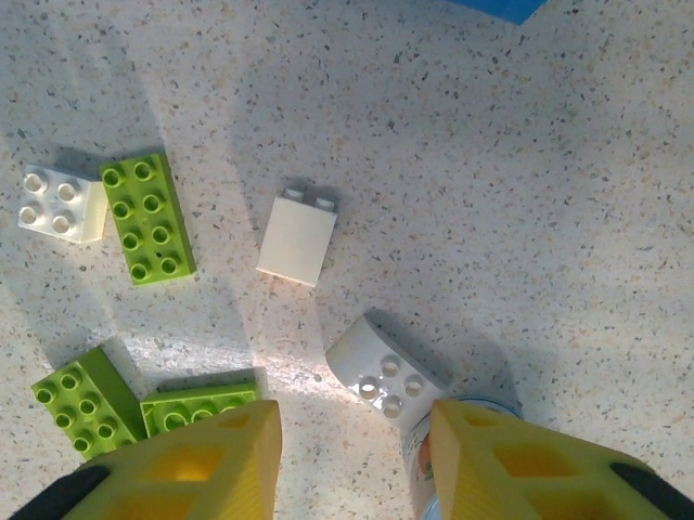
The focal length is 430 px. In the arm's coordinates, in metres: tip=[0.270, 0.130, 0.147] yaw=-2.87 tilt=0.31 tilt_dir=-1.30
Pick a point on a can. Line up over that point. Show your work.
Can: pixel (418, 455)
Spot straight below the gripper: (354, 292)
Gap right in the image ≈ 0.032 m
Gap up in the image ≈ -0.082 m
Image right, in the arm's axes = (cos(yaw), sin(yaw)) = (cos(-2.87), sin(-2.87)) = (-0.963, -0.268)
Image up, in the arm's axes = (-sin(yaw), cos(yaw)) = (0.268, -0.963)
Move = gap right × image right + gap up × image up = 0.032 × (-0.963, -0.268) + (-0.082) × (0.268, -0.963) = (-0.053, 0.070) m
New position = tip + move = (0.270, 0.130) + (-0.053, 0.070) = (0.217, 0.200) m
Distance to move = √((-0.053)² + 0.070²) = 0.088 m
Lined up before the move (within 0.02 m)? 0.088 ≥ 0.02, so no
